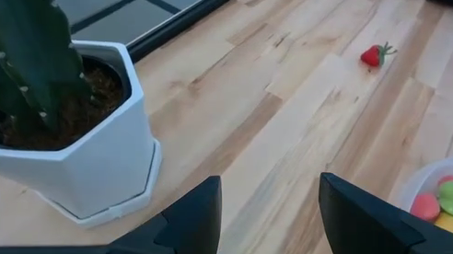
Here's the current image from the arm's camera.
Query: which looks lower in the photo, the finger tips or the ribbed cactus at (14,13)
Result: The finger tips are lower in the photo.
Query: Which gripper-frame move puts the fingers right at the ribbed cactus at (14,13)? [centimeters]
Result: 13.9 cm left, 6.3 cm up and 8.3 cm forward in the hand's frame.
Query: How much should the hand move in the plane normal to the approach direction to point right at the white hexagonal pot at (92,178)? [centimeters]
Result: To line the gripper up with the white hexagonal pot at (92,178) in its own frame, it should move 13.1 cm left and 5.9 cm down.
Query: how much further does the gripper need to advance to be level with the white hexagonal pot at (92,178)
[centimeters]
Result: That'd be 11.7 cm.
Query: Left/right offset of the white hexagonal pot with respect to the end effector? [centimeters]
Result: Estimate: 13.1 cm left.
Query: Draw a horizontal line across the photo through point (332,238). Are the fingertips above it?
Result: Yes.
